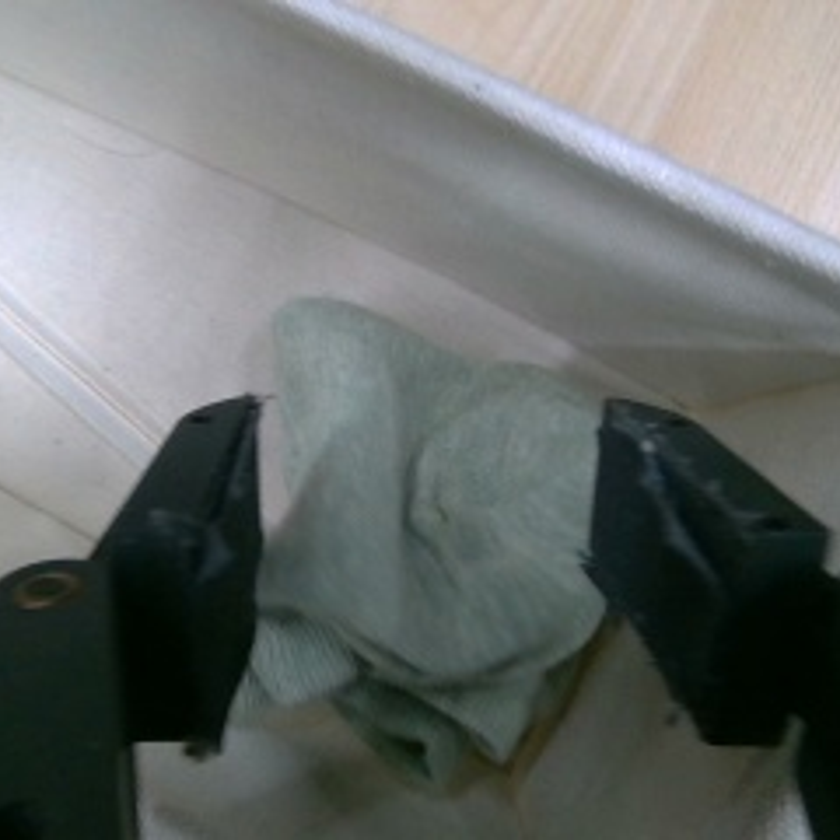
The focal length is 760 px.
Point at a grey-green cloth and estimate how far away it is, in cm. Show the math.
Position in the image: (432, 607)
Opposite edges: (410, 776), (449, 355)
Span in pixels = √((449 − 410)² + (776 − 355)²) = 423 px
Physical span ≈ 9.8 cm
Distance from the camera = focal length × physical span ÷ span in pixels = 760 × 9.8 ÷ 423 = 17.6 cm
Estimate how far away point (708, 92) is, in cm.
19.8
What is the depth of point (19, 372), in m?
0.194
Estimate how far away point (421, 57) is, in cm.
9.5
